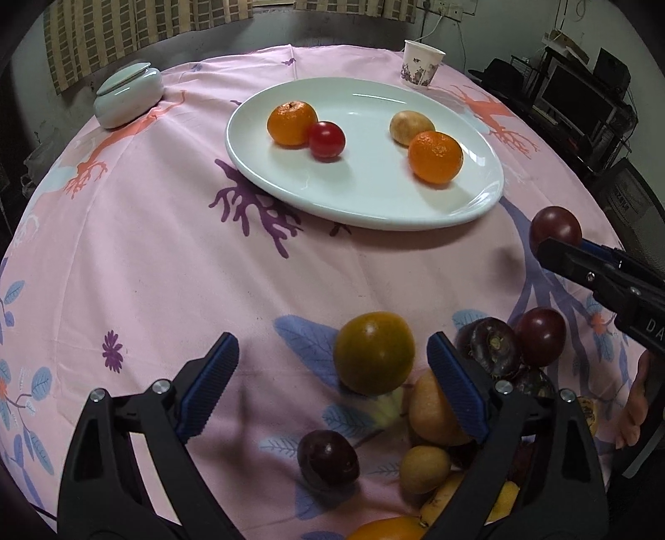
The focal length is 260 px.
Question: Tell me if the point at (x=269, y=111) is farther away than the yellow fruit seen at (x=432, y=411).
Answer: Yes

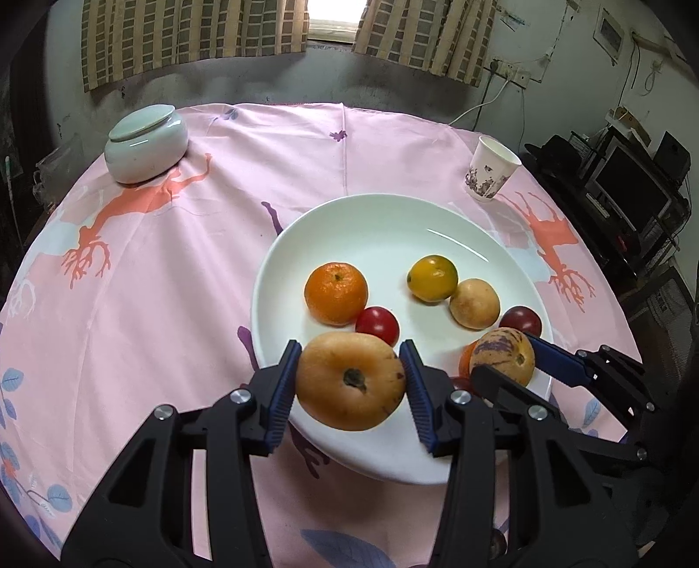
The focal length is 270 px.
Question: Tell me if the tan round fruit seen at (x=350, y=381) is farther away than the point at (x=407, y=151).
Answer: No

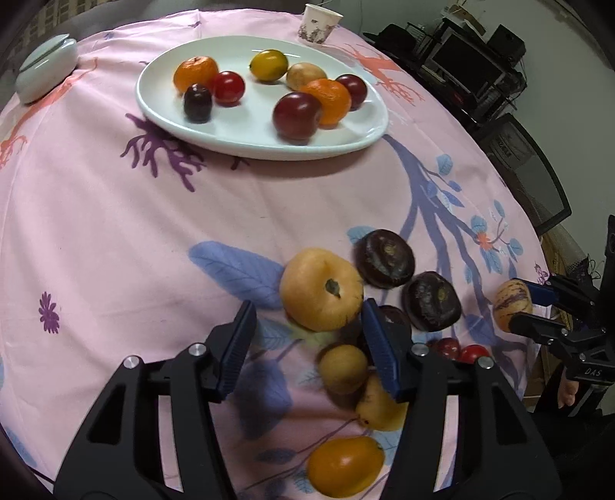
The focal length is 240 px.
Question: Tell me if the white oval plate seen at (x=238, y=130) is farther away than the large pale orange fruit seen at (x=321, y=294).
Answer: Yes

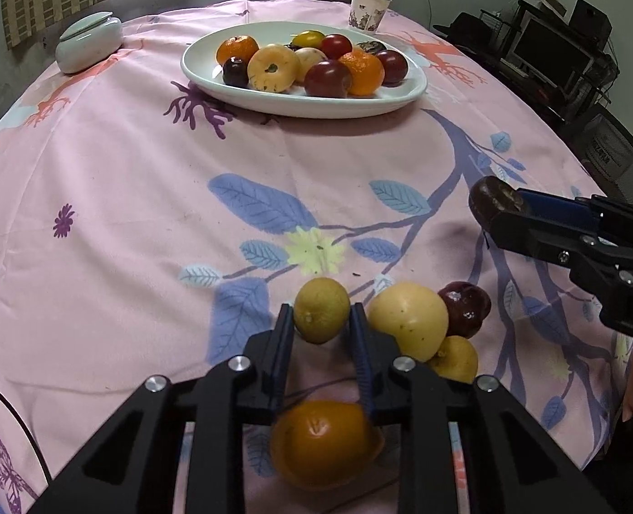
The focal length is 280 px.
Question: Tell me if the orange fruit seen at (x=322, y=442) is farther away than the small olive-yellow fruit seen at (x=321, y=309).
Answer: No

